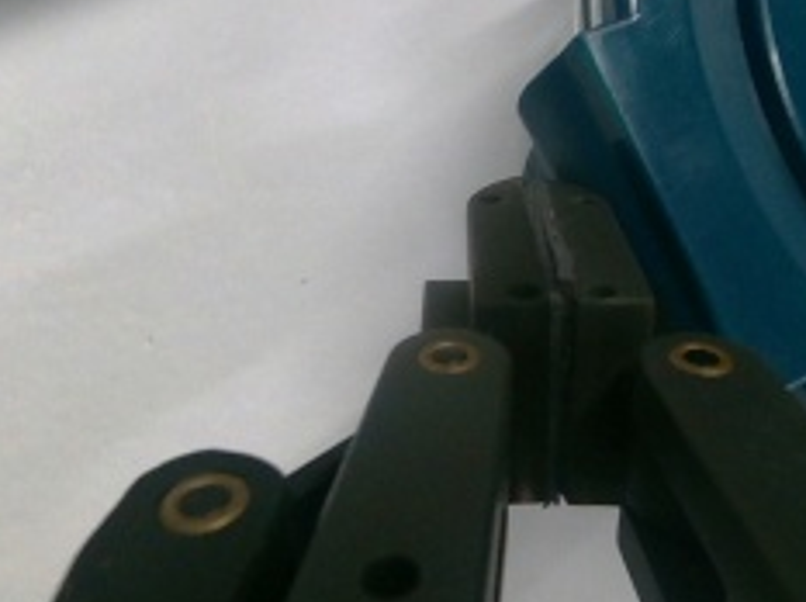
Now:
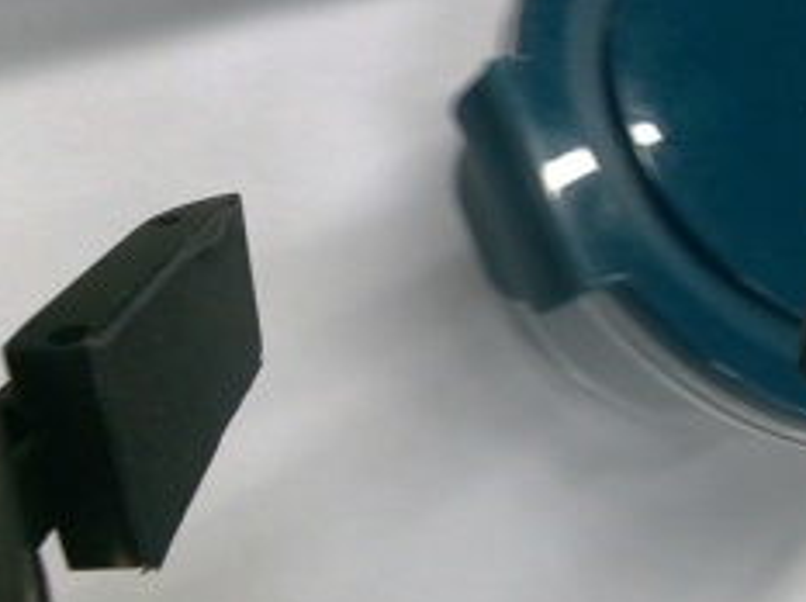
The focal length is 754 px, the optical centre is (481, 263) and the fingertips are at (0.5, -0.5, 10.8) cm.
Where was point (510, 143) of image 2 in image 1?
[621, 168]
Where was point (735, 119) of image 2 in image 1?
out of view
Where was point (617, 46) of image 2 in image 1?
out of view
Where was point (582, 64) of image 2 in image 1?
[716, 21]
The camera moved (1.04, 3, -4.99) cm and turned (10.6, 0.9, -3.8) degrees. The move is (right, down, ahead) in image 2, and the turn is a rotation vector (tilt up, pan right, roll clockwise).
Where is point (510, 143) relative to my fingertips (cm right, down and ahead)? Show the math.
Match in image 1: (621, 168)
Lens distortion: small
Corrected for the turn = (621, 168) rotated by (-10.6, -0.9, 3.8) degrees = (609, 317)
Shift in y = 317 - 143 = 174 px
Pixels from centre = 317 - 263 = 54 px
Depth = (focal length * move down - pixels from centre * move ahead) / shift = (754 * 3 - 54 * (-4.99)) / 174 = (2262 - (-269.46)) / 174 = 2531.46 / 174 = 14.5 cm
Right of the camera = (x - centre x) * depth / focal length = (510 - 481) * 14.5 / 754 = 0.6 cm
Down from the camera = (y - centre y) * depth / focal length = (143 - 263) * 14.5 / 754 = -2.3 cm
From the fingertips = (right, down, depth) - fingertips = (0.6, -2.3, 14.5) - (0.5, -0.5, 10.8) = (0.1, -1.8, 3.7) cm
Between the fingers? no
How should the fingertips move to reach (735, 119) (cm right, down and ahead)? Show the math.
Match in image 1: out of view, so can't triangulate
Depth: about 16.0 cm
Right of the camera = (x - centre x) * depth / focal length = (735 - 481) * 16.0 / 754 = 5.4 cm
Down from the camera = (y - centre y) * depth / focal length = (119 - 263) * 16.0 / 754 = -3.1 cm
From the fingertips = (right, down, depth) - fingertips = (5.4, -3.1, 16.0) - (0.5, -0.5, 10.8) = (4.9, -2.6, 5.2) cm
Between the fingers? no
